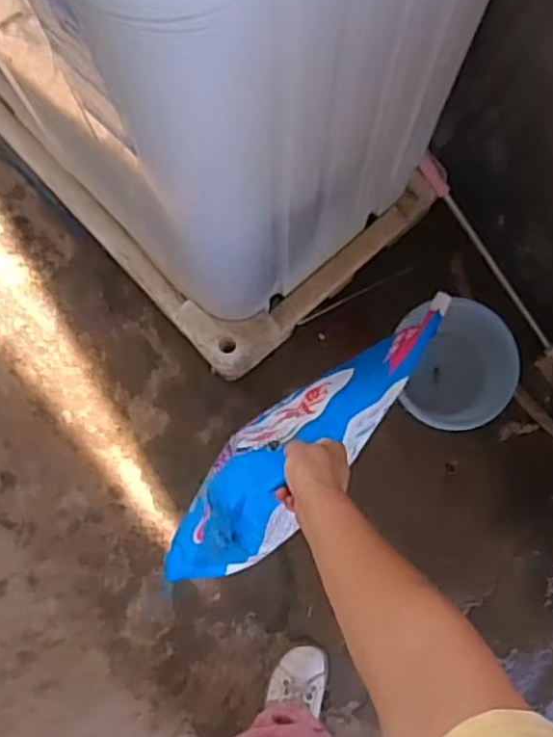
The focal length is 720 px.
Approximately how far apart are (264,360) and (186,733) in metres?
0.619

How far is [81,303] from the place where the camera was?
49.54 inches

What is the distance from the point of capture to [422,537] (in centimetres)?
118.2

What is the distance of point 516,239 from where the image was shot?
1115mm

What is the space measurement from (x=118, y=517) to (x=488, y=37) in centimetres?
88.3

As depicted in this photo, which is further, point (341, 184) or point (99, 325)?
point (99, 325)

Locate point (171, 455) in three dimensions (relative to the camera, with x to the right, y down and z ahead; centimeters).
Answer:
(-17.0, 15.0, 121.1)

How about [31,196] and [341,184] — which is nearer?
[341,184]

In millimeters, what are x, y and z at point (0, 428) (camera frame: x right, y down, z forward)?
(-440, 105, 1223)

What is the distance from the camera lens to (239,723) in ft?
3.681

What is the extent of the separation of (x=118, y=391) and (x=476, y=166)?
67.1 cm

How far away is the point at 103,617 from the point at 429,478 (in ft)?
1.911

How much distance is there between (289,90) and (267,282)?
41.9 centimetres

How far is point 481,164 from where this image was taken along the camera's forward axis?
3.555 feet

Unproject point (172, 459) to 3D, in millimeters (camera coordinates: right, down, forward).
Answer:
(-166, 156, 1208)

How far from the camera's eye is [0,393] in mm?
1233

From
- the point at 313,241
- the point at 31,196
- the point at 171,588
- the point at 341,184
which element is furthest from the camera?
the point at 31,196

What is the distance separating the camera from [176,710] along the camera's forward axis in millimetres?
1128

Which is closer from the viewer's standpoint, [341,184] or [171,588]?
[341,184]

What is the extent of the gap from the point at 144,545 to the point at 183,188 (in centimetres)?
66.8

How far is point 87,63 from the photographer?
1.844 feet

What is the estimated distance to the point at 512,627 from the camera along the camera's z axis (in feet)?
3.752

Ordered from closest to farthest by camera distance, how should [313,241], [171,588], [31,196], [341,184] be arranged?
[341,184] → [313,241] → [171,588] → [31,196]
